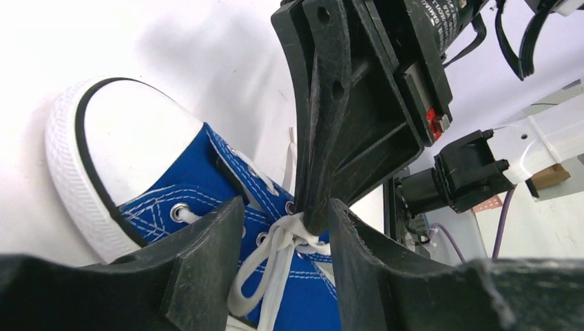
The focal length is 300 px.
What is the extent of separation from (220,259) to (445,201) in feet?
1.296

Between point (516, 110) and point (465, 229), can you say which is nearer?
point (516, 110)

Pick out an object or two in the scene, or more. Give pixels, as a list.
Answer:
- lace crossing (296, 231)

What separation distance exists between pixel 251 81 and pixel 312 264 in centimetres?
18.7

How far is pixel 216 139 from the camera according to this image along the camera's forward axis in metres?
0.167

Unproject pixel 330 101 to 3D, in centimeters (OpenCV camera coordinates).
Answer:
(1.7, -3.3, 14.6)

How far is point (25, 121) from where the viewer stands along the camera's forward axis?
14.1 centimetres

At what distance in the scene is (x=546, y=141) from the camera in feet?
1.096

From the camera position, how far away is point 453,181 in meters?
0.393

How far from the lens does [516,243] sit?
2236 mm

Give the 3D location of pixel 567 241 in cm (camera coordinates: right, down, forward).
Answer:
(191.5, 51.2, 208.4)

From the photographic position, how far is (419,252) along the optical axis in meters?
0.443

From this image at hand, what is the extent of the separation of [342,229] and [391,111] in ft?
0.272

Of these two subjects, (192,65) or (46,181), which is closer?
(46,181)

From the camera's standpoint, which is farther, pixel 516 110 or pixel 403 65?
pixel 516 110

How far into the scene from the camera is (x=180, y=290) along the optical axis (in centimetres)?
7.0

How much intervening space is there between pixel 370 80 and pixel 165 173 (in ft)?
0.358

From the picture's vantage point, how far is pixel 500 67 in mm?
604
